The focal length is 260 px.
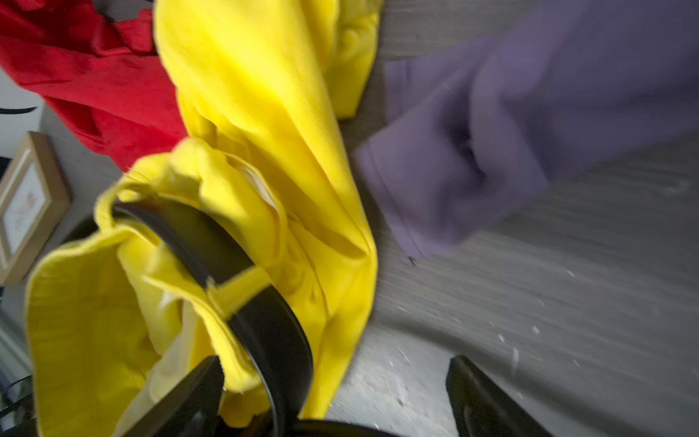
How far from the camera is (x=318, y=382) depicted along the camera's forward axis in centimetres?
20.9

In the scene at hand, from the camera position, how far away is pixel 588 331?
0.561ft

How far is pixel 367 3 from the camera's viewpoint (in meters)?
0.194

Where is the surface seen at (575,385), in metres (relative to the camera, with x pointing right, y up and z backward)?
(0.143, -0.098, -0.172)

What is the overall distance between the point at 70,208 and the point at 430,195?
1.753 ft

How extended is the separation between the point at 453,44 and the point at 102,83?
0.374 metres

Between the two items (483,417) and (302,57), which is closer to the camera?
(483,417)

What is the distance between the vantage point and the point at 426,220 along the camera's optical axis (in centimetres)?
16.8

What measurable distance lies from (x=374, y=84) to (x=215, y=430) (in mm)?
234

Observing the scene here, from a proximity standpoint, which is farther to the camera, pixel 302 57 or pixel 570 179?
pixel 570 179

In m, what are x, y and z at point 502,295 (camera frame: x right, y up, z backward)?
(0.106, -0.050, -0.188)

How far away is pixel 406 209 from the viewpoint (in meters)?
0.170

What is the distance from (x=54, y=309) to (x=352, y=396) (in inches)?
9.22

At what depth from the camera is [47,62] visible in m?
0.303

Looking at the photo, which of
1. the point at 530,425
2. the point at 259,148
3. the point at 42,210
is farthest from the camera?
the point at 42,210

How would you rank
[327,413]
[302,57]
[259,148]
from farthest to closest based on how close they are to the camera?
1. [327,413]
2. [259,148]
3. [302,57]

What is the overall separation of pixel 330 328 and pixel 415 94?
18.9 centimetres

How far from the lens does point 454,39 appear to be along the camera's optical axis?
0.209 metres

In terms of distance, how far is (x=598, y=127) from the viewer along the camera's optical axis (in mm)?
151

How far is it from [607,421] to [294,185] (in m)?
0.240

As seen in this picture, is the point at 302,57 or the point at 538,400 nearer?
the point at 302,57

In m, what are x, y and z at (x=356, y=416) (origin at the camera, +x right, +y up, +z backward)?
(0.005, -0.154, -0.220)

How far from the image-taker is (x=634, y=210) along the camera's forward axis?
16.6 cm
